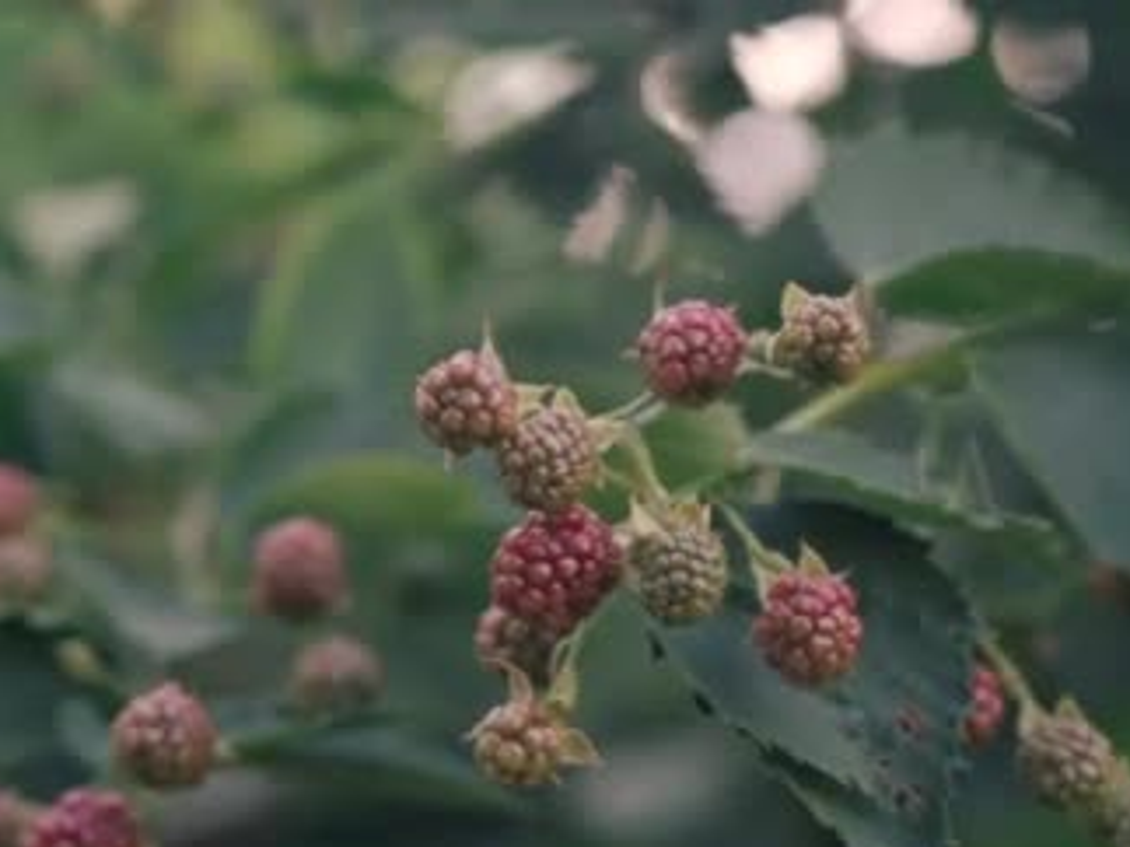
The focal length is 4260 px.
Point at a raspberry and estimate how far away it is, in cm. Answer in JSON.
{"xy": [554, 568], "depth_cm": 51.1}
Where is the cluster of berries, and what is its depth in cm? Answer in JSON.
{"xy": [652, 530], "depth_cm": 51.8}
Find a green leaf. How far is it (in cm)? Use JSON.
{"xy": [865, 715], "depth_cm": 52.9}
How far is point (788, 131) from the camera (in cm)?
73.2
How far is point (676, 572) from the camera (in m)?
0.511
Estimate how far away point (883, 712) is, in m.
0.531
